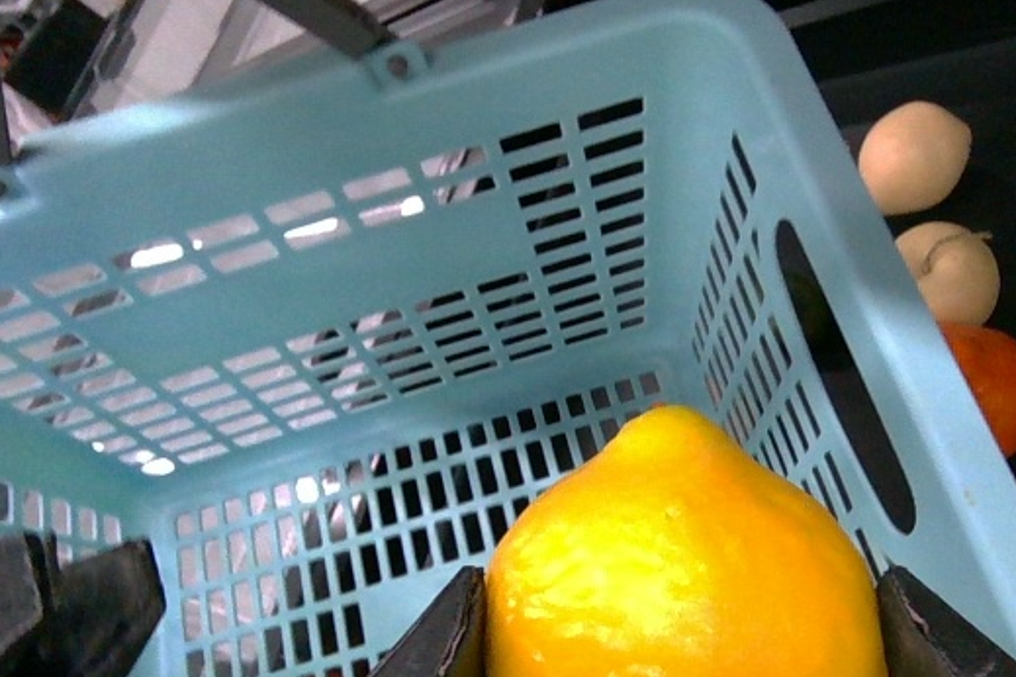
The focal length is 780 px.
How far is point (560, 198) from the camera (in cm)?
32.6
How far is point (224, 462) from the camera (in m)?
0.420
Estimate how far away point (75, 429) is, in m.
0.366
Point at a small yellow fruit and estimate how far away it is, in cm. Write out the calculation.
Pixel: (913, 155)
Edge pixels: (891, 110), (941, 199)
Span in the image = √((941 - 891)² + (199 - 110)²) = 102 px
True span ≈ 7.9 cm
Distance from the camera = focal length × true span / span in the image = 780 × 7.9 / 102 = 60.4 cm
